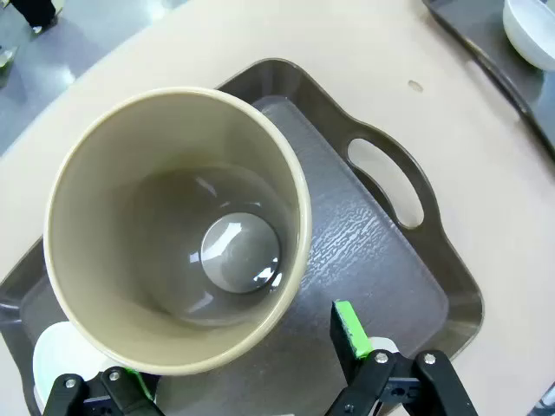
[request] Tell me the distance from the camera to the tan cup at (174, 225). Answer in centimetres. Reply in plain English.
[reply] Roughly 18.7 centimeters.
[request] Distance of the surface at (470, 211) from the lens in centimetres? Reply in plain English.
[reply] Its depth is about 24.1 centimeters.
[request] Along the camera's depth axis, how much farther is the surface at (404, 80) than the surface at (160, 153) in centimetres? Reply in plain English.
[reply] Close to 13.7 centimeters.
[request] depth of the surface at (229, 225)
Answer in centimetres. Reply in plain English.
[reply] It's about 24.1 centimeters away.
